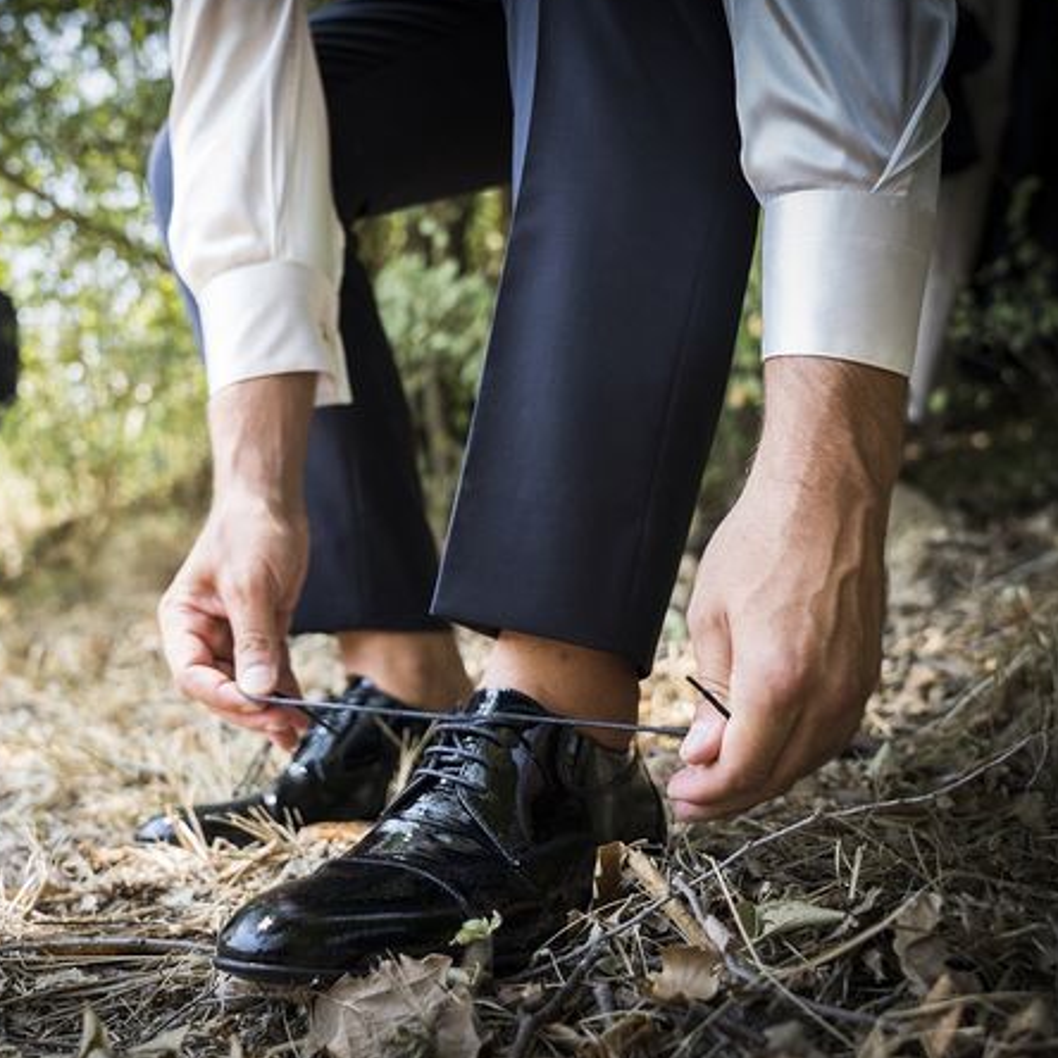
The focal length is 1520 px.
Question: Does a 55 millimetres opening suffice to grasp the black leather dress shoe at pixel (458, 851) across its width? Answer yes or no.
Answer: No.

Question: What would the shoe toe cap at pixel (339, 923) measure tip to tip? Reply in plain English.
Answer: It measures roughly 112 millimetres.

Question: How wide is the white shirt cuff at pixel (844, 275), so I know how far to open the claw? Reply in plain English.
Answer: It measures about 72 millimetres.

